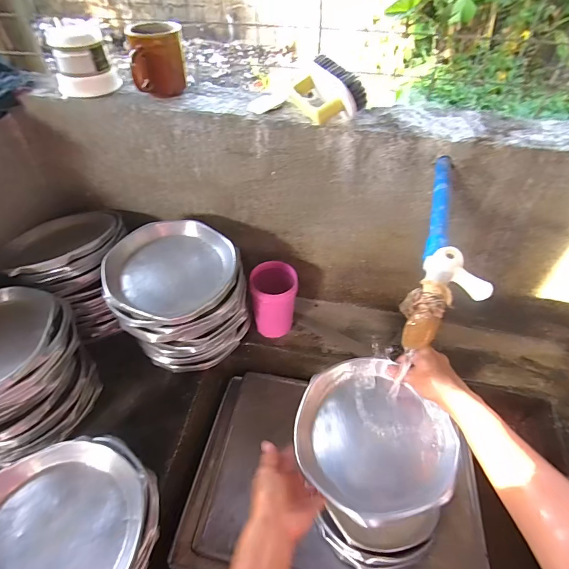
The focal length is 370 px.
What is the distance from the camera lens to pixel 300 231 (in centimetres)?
67.6

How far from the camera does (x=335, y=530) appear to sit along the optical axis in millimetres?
536

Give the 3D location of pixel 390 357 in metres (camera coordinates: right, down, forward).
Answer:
(0.154, 0.105, 0.528)

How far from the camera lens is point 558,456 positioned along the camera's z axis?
60.5 cm

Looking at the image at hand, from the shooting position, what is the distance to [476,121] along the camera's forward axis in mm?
526

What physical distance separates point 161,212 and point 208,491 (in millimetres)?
516

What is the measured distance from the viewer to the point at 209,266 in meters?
0.60

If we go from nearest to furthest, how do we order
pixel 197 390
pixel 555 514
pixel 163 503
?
pixel 555 514
pixel 163 503
pixel 197 390

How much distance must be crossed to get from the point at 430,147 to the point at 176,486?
64.9 cm

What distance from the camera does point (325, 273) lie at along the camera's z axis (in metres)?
0.74

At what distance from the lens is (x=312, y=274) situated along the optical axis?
29.22 inches

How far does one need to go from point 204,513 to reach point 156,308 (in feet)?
1.20

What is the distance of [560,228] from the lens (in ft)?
1.84

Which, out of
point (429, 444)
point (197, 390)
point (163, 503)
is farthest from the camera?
point (197, 390)

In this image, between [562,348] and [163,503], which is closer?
[163,503]

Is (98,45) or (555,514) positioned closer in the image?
(555,514)

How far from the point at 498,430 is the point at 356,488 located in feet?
0.61

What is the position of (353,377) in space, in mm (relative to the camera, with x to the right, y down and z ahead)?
(101, 137, 539)

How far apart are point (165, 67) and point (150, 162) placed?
149 millimetres

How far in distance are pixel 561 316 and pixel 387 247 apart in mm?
352

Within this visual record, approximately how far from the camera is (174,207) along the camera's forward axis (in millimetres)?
687

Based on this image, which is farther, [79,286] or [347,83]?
[79,286]

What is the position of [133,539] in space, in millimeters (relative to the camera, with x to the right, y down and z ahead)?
(-177, 299, 428)
